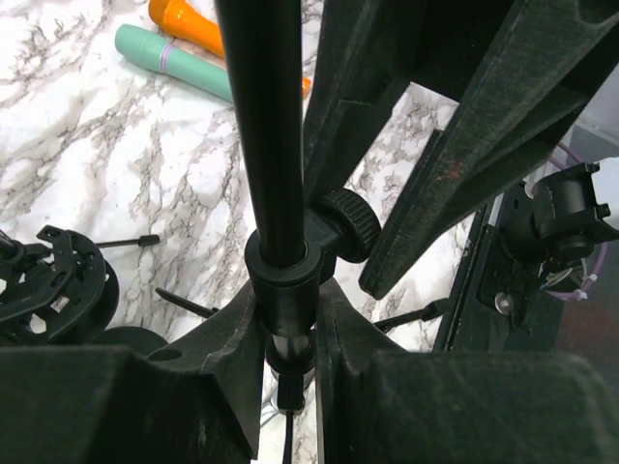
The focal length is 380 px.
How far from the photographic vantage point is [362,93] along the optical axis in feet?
0.338

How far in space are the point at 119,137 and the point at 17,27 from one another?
0.688ft

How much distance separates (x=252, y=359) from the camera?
0.262 feet

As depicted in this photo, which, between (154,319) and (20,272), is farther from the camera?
(154,319)

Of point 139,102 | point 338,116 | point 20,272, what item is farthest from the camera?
point 139,102

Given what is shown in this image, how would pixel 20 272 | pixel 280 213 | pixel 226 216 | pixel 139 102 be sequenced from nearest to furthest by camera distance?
pixel 280 213 → pixel 20 272 → pixel 226 216 → pixel 139 102

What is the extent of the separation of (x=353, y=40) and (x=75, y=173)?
447mm

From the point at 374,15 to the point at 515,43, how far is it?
32 mm

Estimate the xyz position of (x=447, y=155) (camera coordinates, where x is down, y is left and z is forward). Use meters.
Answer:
(-0.019, -0.031, 0.086)

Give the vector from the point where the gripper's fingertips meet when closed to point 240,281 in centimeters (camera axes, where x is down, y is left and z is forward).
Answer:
(3.2, 7.4, 27.8)

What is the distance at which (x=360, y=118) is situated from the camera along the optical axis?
10.9cm

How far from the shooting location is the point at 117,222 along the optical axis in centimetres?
42.4

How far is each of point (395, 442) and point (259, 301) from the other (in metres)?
0.076

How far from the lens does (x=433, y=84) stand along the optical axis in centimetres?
13.7

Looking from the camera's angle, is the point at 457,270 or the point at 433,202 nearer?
the point at 433,202

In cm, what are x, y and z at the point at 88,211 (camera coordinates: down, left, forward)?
(-2.9, 25.1, 42.3)

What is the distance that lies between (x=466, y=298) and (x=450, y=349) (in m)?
0.069

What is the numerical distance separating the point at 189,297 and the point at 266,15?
15.68 inches

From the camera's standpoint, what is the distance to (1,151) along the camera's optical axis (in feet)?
1.403

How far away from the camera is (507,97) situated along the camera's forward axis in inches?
3.06

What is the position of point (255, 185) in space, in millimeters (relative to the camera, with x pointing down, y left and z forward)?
(-10, 11, 71)

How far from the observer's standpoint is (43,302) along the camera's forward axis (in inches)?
8.37

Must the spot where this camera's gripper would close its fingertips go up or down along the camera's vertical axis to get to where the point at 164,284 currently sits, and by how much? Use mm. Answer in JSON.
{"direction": "down", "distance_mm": 34}

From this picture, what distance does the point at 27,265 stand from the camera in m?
0.336

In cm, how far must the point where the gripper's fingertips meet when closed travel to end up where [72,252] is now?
16.5

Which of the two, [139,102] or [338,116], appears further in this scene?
[139,102]

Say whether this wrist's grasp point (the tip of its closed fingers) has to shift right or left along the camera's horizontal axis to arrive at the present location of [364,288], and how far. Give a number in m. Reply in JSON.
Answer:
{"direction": "right", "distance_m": 0.021}
